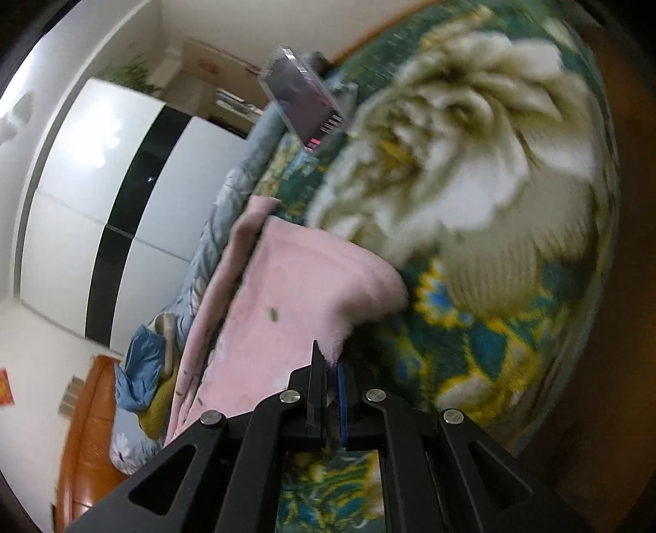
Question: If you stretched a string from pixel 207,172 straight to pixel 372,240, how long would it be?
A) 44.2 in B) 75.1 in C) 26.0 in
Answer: B)

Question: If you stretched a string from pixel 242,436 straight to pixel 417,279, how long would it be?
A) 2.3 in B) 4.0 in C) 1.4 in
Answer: B)

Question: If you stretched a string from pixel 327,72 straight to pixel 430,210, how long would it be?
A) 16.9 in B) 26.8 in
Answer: B)

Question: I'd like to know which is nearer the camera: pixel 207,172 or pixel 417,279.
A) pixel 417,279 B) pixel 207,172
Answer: A)

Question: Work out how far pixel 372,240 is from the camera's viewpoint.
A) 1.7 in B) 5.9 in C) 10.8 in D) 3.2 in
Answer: B)

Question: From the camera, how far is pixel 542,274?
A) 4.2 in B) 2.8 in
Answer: B)

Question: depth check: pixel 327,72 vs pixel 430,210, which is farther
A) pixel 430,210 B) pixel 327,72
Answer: B)

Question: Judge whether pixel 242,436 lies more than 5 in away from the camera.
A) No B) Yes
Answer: A)

